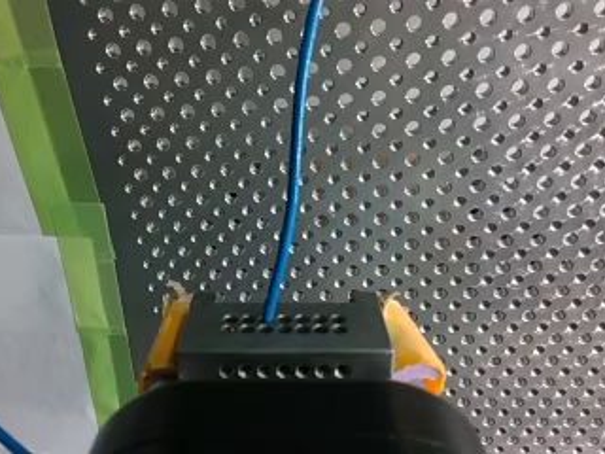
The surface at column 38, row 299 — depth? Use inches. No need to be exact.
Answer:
Approx. 17 inches
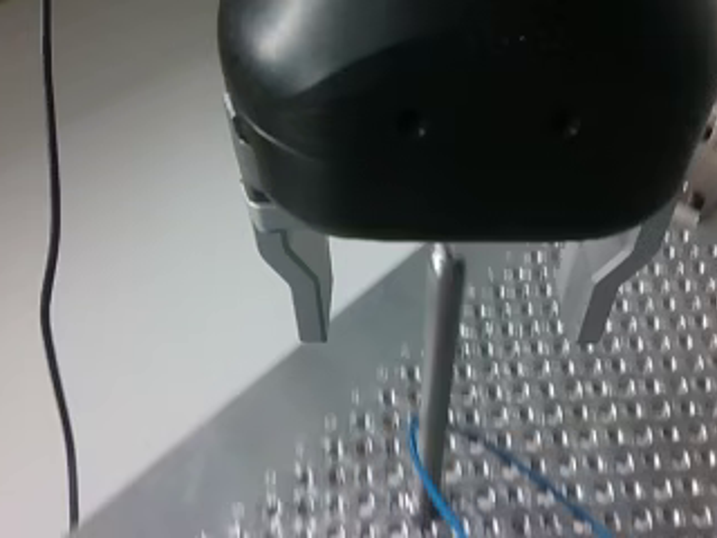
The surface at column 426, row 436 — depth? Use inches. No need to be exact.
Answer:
Approx. 11 inches
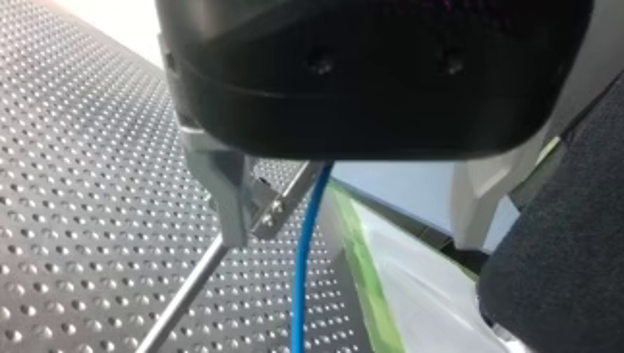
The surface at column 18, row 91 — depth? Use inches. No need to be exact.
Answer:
Approx. 19 inches
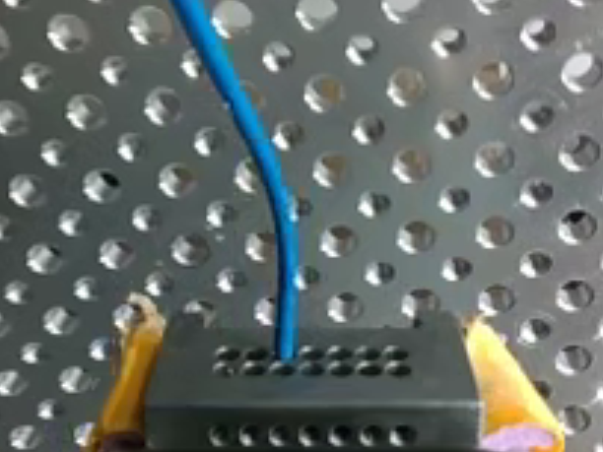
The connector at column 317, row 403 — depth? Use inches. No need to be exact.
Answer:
Approx. 4 inches
